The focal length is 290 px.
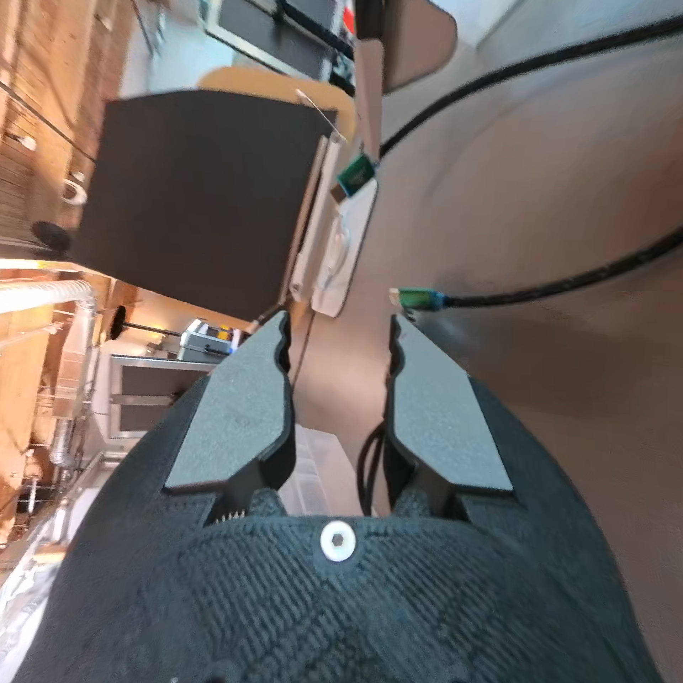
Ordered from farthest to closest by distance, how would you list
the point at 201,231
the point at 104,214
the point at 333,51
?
the point at 333,51, the point at 104,214, the point at 201,231

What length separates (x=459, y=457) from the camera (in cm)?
6.8

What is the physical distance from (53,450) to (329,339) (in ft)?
21.732

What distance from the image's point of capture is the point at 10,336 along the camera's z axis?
3.955m

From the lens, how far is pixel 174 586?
0.045 meters

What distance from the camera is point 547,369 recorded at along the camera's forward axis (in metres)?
0.166

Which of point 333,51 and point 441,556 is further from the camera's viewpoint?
point 333,51

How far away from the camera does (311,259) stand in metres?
0.369

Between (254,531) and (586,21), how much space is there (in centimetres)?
33.7

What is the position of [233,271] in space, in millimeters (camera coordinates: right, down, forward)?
(-147, -96, 391)

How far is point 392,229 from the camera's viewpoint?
0.370 m

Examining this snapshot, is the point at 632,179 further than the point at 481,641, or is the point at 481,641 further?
the point at 632,179

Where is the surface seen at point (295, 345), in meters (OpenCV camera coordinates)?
(-0.105, 0.009, 0.655)

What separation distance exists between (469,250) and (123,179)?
54.1cm

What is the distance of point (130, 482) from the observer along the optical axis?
6.3cm

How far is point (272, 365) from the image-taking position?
97 mm

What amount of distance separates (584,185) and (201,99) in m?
0.475

